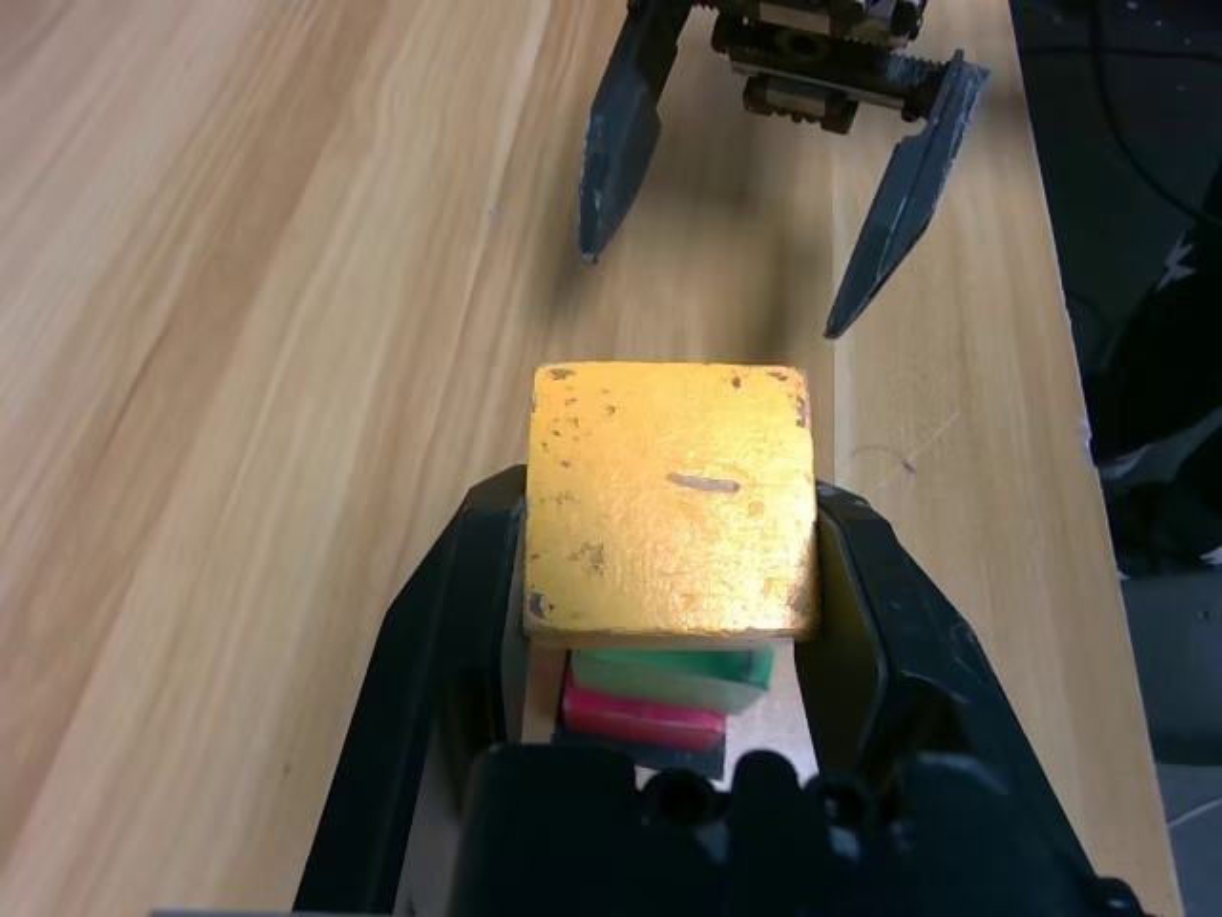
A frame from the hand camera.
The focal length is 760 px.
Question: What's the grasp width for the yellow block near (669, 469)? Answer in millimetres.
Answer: 41 mm, roughly.

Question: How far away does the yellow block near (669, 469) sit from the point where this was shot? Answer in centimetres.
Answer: Depth: 10.8 cm.

